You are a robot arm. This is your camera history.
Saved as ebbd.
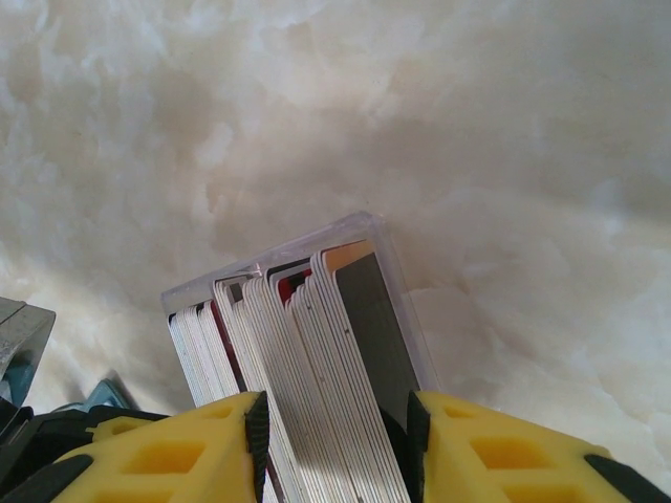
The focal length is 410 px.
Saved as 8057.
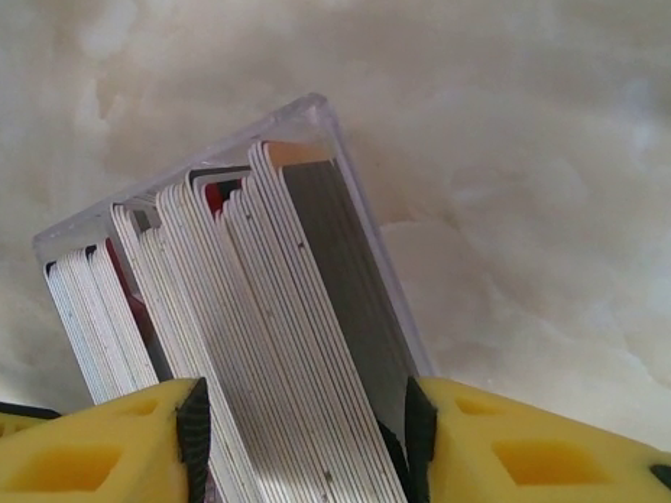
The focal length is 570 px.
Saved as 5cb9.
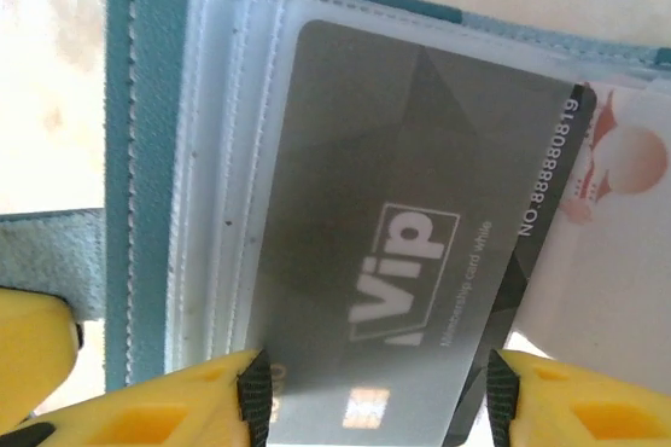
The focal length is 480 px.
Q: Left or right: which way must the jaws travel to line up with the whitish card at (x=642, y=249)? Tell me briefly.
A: Right, judging by the image.
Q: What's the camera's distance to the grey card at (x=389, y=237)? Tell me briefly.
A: Close to 8.5 cm.
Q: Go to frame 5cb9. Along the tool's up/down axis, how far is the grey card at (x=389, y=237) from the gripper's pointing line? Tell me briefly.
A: That's 2.9 cm up, gripper frame.
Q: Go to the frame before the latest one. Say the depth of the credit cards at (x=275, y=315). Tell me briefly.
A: 9.9 cm.
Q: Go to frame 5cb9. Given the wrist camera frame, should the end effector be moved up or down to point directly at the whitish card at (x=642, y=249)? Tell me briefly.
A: Up, in the image.
